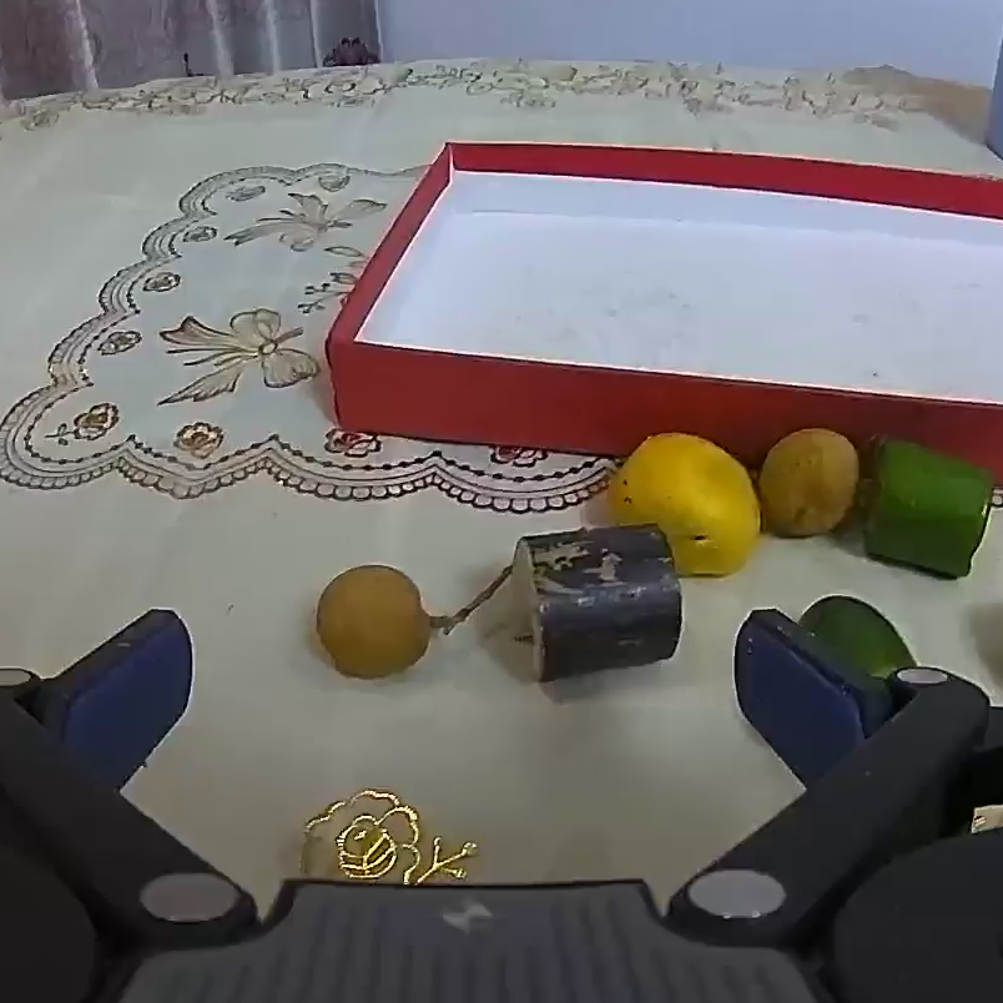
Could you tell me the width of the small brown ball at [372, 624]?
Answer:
Measured across, the small brown ball at [372, 624] comes to 2.6 centimeters.
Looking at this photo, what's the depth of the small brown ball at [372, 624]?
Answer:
The estimated depth of the small brown ball at [372, 624] from the camera is 21.2 centimeters.
